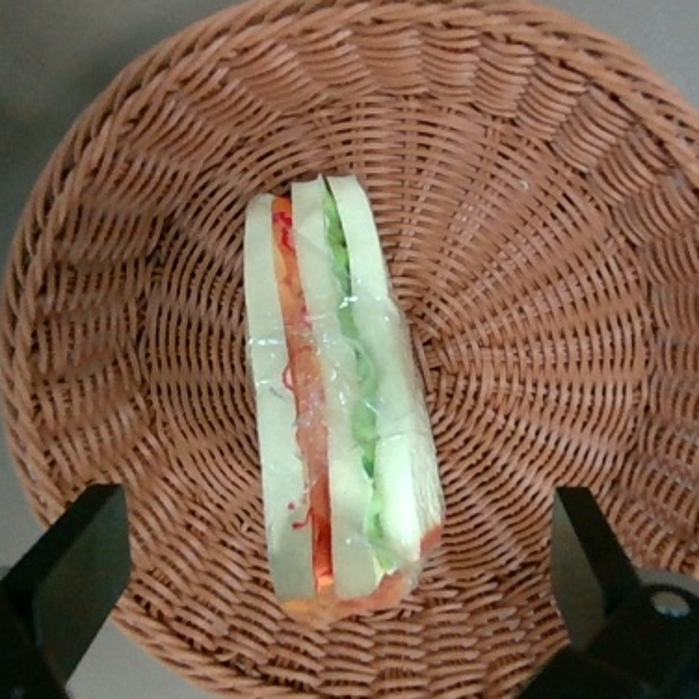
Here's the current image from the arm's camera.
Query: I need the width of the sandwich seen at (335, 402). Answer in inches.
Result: 2.1in
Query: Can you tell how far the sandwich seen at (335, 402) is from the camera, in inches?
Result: 8.9in
